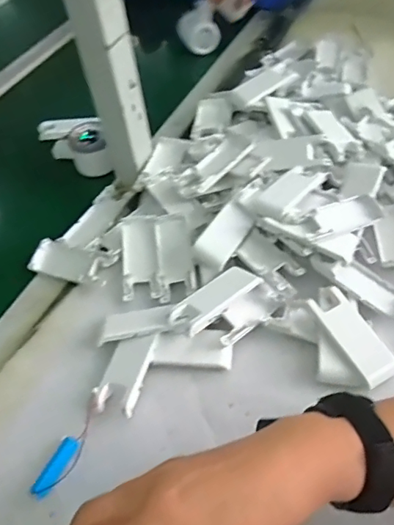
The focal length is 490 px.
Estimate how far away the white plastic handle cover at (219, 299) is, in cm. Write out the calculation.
Opposite edges: (174, 328), (250, 272)
Physical size ≈ 9.7 cm
Size in the image = √((250 − 174)² + (328 − 272)²) = 94 px
Distance from the camera = focal length × physical size ÷ size in the image = 490 × 9.7 ÷ 94 = 50.6 cm
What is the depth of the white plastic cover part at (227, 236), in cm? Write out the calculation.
Opposite edges: (243, 208), (201, 265)
Physical size ≈ 7.9 cm
Size in the image = √((243 − 201)² + (265 − 208)²) = 71 px
Distance from the camera = focal length × physical size ÷ size in the image = 490 × 7.9 ÷ 71 = 54.5 cm
